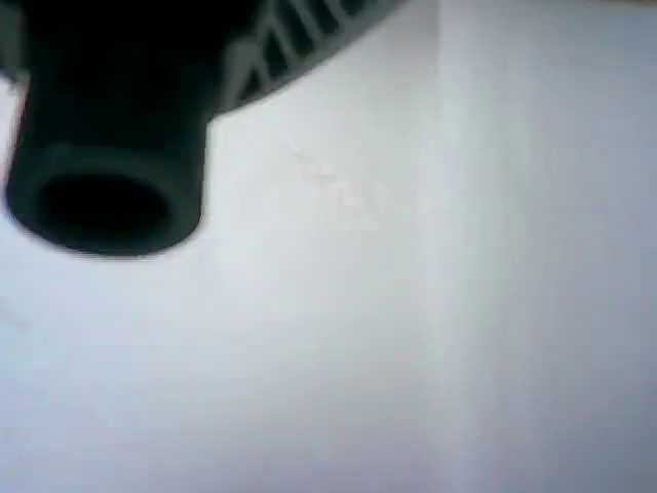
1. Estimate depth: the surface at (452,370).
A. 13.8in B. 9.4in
B
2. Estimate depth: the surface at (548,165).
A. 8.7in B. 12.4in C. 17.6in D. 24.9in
A
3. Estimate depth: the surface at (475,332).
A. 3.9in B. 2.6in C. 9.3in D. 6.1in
C
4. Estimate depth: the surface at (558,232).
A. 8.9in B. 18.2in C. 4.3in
A
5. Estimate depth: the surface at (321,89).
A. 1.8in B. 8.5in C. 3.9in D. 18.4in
B
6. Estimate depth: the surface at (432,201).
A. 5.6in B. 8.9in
B
